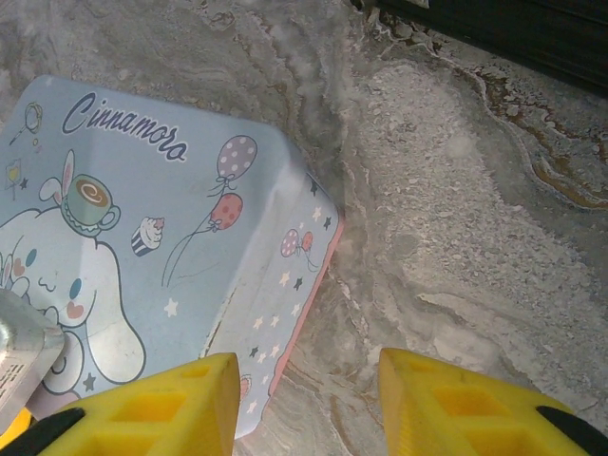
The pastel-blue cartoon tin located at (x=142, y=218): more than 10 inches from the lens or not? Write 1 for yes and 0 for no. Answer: 0
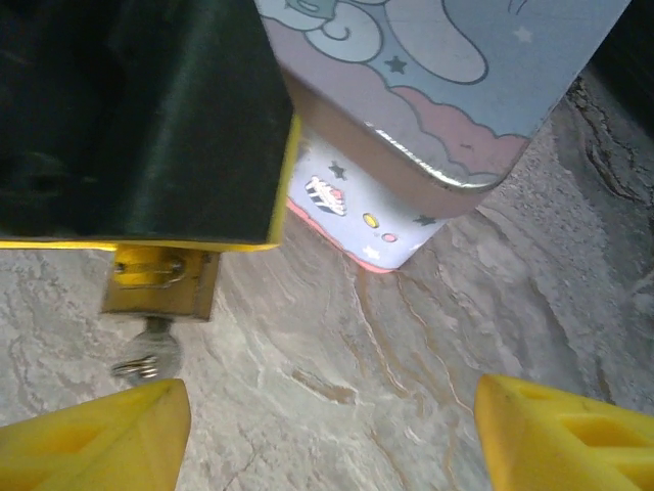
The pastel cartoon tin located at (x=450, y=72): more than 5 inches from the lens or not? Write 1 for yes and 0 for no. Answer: 0
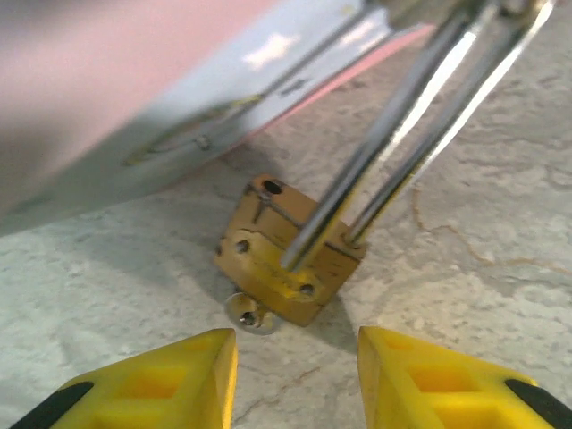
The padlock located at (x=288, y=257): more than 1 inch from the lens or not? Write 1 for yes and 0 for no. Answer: 1
